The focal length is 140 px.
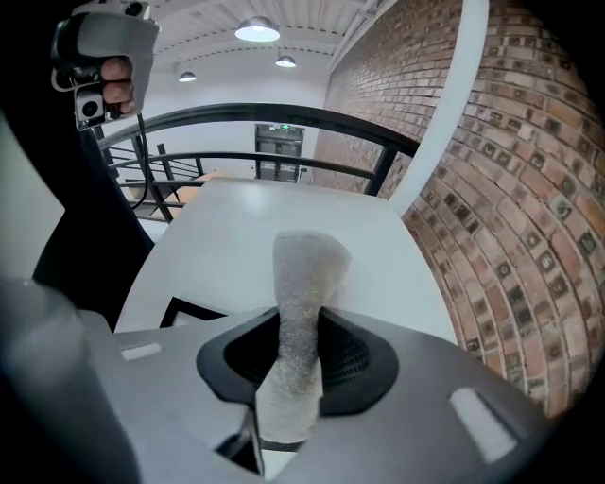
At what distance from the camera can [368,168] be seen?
3.467ft

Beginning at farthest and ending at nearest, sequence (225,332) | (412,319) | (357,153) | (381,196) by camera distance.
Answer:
(357,153), (381,196), (412,319), (225,332)

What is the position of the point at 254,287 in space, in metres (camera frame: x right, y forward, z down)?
(-0.068, 0.191, 0.071)

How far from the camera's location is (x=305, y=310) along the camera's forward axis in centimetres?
9.9

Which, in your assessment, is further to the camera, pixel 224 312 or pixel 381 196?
pixel 381 196

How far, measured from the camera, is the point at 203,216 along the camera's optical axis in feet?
0.884

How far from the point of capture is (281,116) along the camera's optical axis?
1.544 ft

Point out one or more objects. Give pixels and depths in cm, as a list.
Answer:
- rolled grey cloth (305,274): 11.1 cm

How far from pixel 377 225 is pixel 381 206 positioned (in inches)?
4.28

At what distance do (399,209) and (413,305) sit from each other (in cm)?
46.3

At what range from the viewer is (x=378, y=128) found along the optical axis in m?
0.472

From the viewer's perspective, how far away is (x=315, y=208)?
33.9 centimetres

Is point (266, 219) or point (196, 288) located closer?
point (196, 288)

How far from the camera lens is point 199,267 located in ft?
0.638

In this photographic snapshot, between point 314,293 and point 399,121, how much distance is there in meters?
1.160

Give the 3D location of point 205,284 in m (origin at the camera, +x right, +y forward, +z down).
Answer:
(-0.142, 0.180, 0.068)

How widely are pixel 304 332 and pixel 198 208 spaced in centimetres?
34.0

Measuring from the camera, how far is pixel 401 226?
1.150 ft
